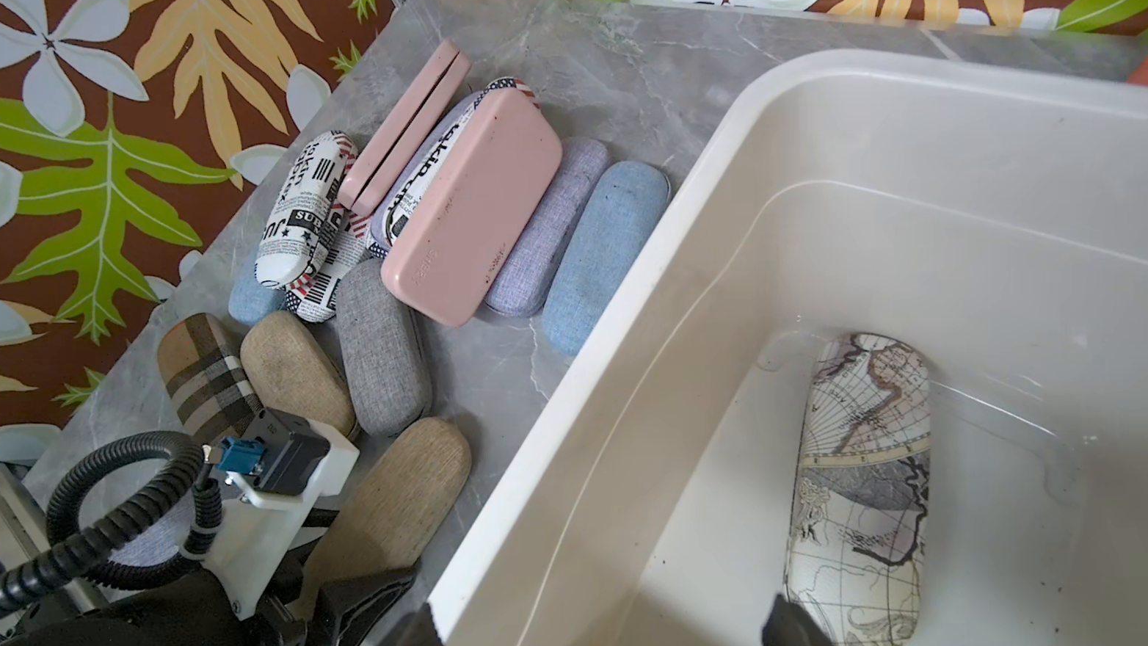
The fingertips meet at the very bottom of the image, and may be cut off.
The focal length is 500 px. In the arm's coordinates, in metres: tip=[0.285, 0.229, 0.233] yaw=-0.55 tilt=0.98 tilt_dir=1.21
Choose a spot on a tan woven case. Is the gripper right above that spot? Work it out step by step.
Tan woven case: at (402, 490)
Spot straight below the gripper: (691, 640)
Error right in the picture ≈ -0.184 m
Error up in the picture ≈ 0.083 m
Picture right, in the arm's axes = (cos(yaw), sin(yaw)) = (cos(-0.55), sin(-0.55)) = (0.853, -0.523)
Picture up, in the arm's axes = (-sin(yaw), cos(yaw)) = (0.523, 0.853)
Move = error right × picture right + error up × picture up = -0.184 × (0.853, -0.523) + 0.083 × (0.523, 0.853) = (-0.114, 0.167) m
Target = tip + move = (0.285, 0.229) + (-0.114, 0.167) = (0.171, 0.396) m
Distance to move = √((-0.114)² + 0.167²) = 0.202 m
Lined up (within 0.02 m)? 0.202 ≥ 0.02, so no
